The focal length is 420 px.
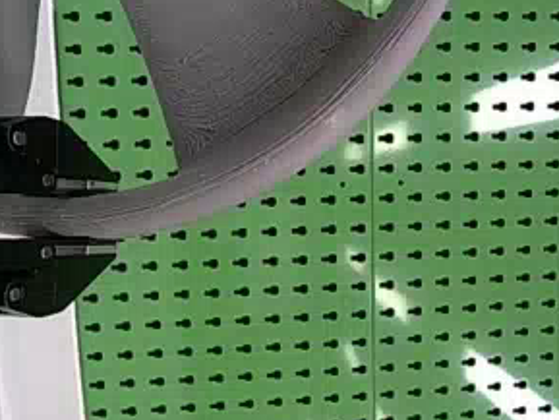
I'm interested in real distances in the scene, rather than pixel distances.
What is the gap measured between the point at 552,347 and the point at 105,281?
31.05 inches

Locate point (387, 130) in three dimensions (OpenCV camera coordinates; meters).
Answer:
(0.180, -0.132, 0.694)

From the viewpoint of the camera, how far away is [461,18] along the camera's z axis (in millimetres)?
688

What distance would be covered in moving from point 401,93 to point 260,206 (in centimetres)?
29.8

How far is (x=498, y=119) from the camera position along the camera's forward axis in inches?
27.68

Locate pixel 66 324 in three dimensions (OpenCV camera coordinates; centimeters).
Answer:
(-33.6, 18.1, 65.7)

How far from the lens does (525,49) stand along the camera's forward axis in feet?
2.31

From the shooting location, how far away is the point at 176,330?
69.6cm

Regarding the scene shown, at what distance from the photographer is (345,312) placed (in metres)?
0.71

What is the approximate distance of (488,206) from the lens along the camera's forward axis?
0.71m

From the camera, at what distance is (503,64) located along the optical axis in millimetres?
697

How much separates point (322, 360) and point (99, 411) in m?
0.39

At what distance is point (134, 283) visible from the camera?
68.7 centimetres

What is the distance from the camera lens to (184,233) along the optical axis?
0.69 metres

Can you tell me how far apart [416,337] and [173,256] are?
1.451 ft

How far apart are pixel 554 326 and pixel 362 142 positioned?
18.87 inches

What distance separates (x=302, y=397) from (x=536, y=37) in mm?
733

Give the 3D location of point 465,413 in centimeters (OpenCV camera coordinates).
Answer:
(33.5, 36.8, 73.9)
